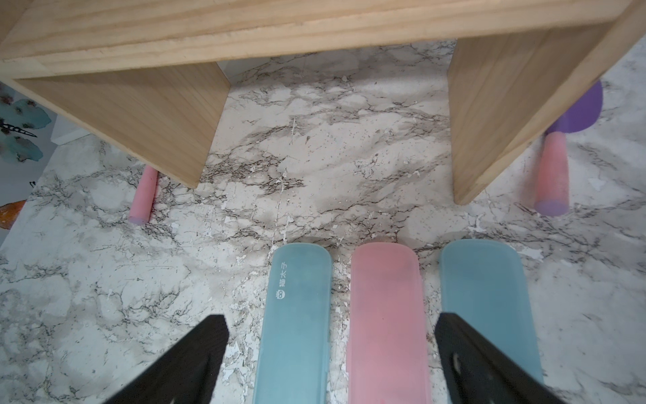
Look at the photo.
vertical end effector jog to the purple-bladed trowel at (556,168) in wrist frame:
Up: 0.01 m
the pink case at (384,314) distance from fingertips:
0.17 m
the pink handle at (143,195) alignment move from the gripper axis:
Left: 0.29 m and down: 0.06 m
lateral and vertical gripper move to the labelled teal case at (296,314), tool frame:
Left: 0.03 m and down: 0.13 m
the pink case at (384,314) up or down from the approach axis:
Down
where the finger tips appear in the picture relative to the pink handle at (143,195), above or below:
Below
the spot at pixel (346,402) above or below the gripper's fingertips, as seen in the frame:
Below
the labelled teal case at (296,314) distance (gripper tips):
0.17 m
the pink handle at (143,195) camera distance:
0.35 m
